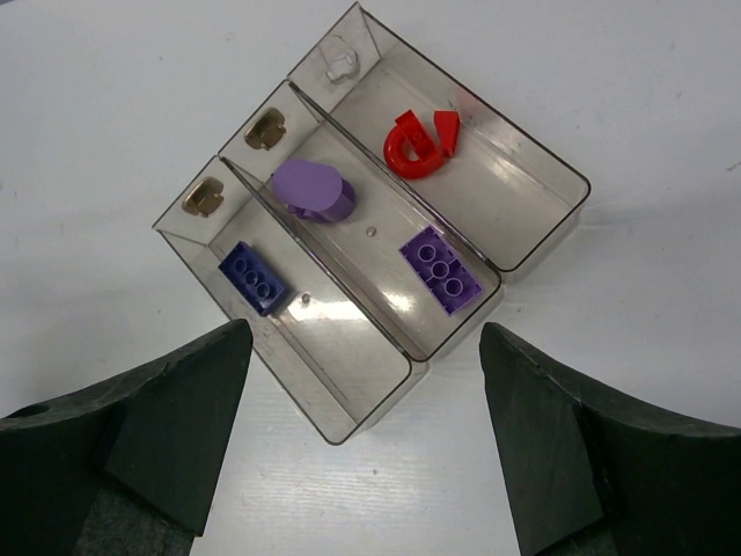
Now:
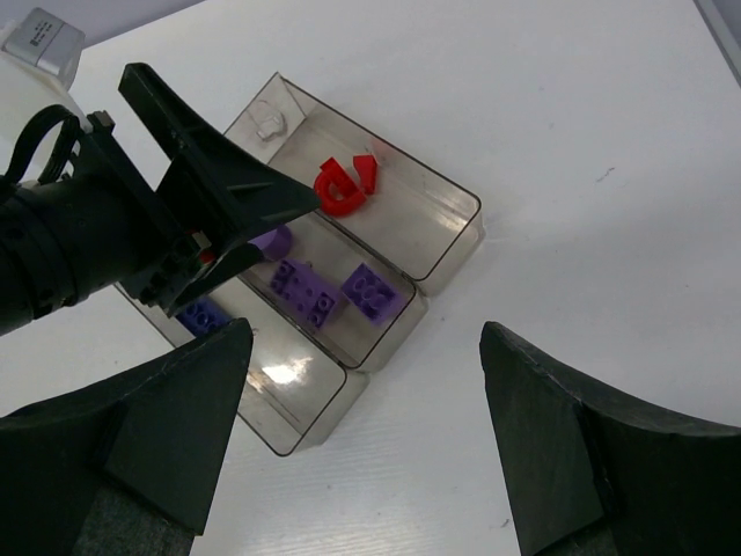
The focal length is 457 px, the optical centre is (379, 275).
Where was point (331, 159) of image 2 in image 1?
[409, 112]
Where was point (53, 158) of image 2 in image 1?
moved
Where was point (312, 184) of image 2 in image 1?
[383, 139]
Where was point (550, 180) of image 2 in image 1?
[671, 161]
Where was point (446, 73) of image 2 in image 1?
[554, 15]
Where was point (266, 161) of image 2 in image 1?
[331, 108]
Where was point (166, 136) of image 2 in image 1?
moved
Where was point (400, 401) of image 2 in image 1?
[465, 396]
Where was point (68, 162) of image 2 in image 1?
moved
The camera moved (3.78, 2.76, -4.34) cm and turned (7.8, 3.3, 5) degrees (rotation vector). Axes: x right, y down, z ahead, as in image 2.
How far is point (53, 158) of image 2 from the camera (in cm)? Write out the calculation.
In image 1: it moved, so can't triangulate
Depth by eye ~ 21.4 cm
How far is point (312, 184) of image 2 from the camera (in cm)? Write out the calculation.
In image 1: (383, 139)
Lens distortion: small
Without the rotation = (383, 139) rotated by (-7.8, -3.3, -5) degrees = (348, 206)
Shift in x = 348 - 312 = 36 px
Pixels from centre = 348 - 379 = -31 px
Depth = (focal length * move right - pixels from centre * move ahead) / shift = (457 * 3.78 - (-31) * (-4.34)) / 36 = (1727.46 - 134.54) / 36 = 1592.92 / 36 = 44.2 cm
